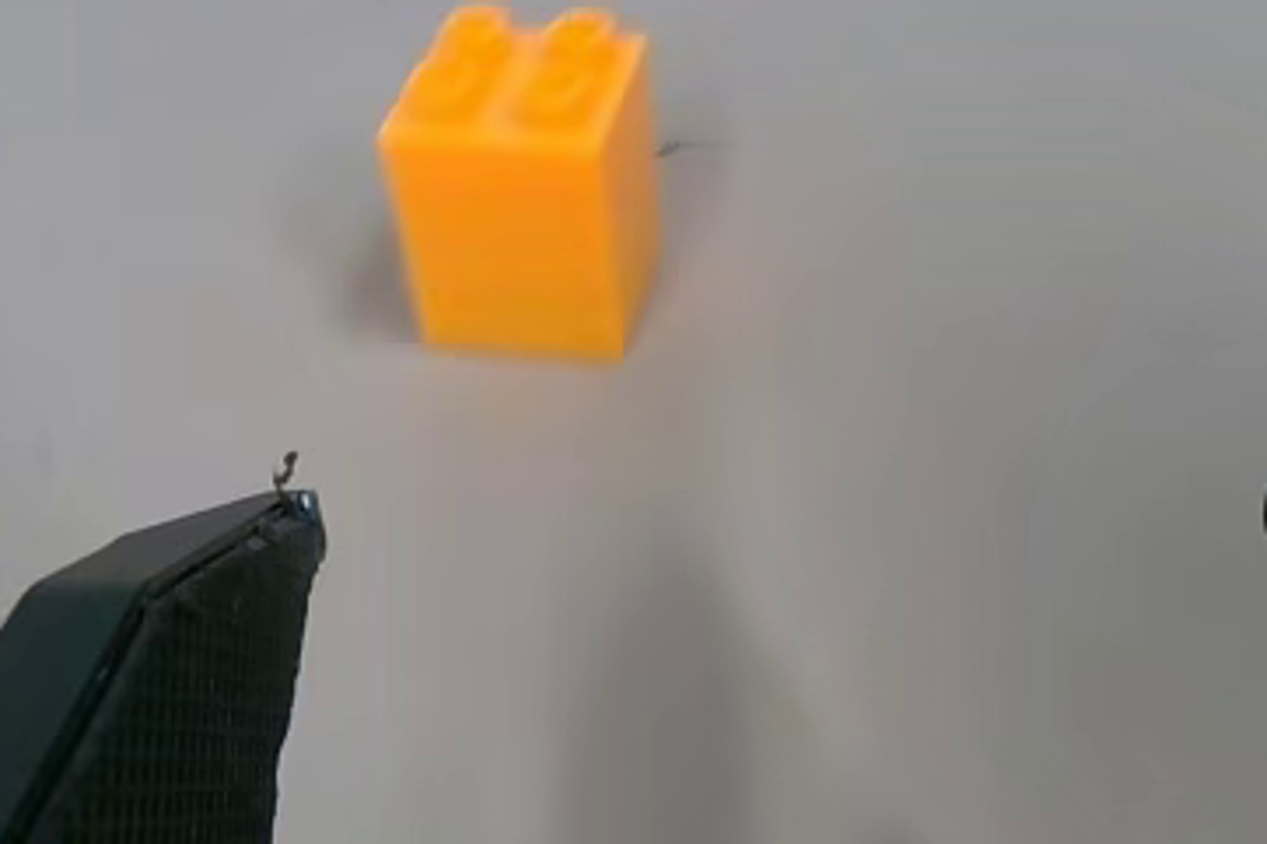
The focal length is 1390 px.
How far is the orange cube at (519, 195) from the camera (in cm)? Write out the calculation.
Real size ≈ 4.9 cm
Opposite edges: (519, 22), (519, 355)
Apparent size = 355 - 22 = 333 px
Depth = focal length · real size / apparent size = 1390 · 4.9 / 333 = 20.5 cm
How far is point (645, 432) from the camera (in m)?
0.201
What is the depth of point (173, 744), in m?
0.073
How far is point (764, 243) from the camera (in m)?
0.232
